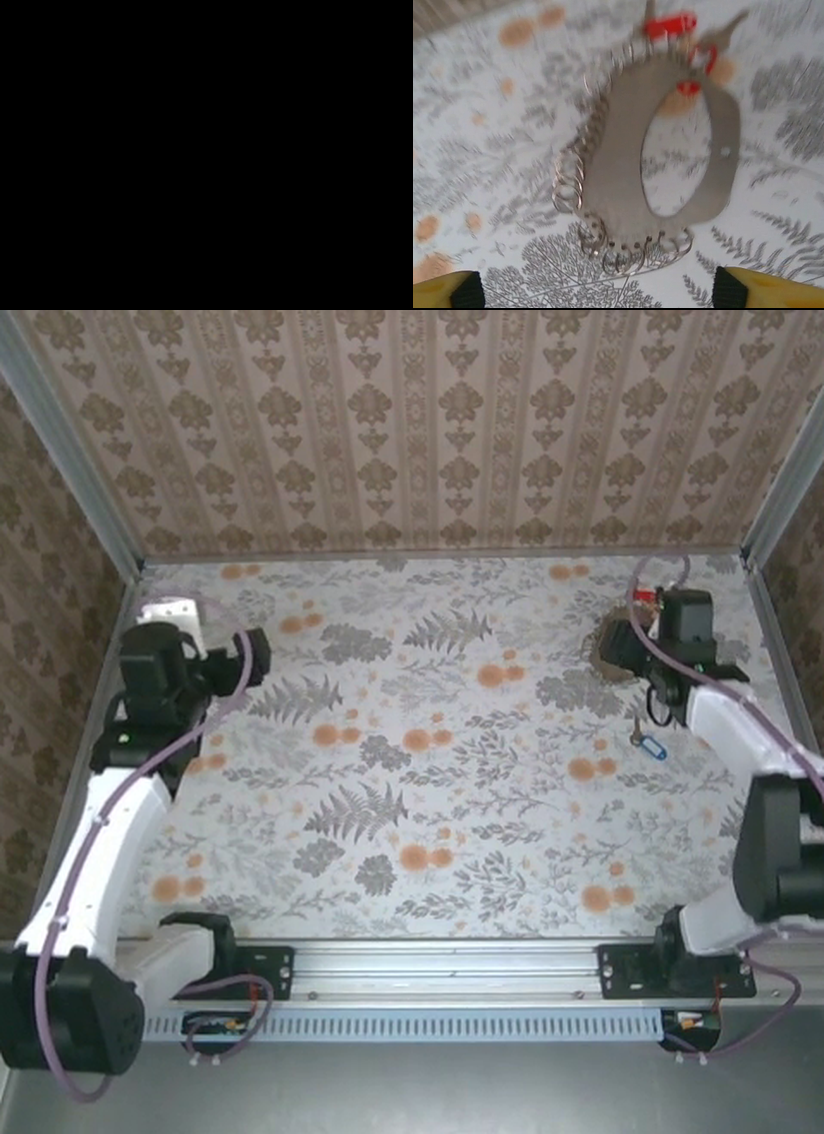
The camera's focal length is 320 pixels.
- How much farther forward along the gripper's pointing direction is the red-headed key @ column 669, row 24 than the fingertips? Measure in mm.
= 245
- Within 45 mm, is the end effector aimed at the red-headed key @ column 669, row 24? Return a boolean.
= false
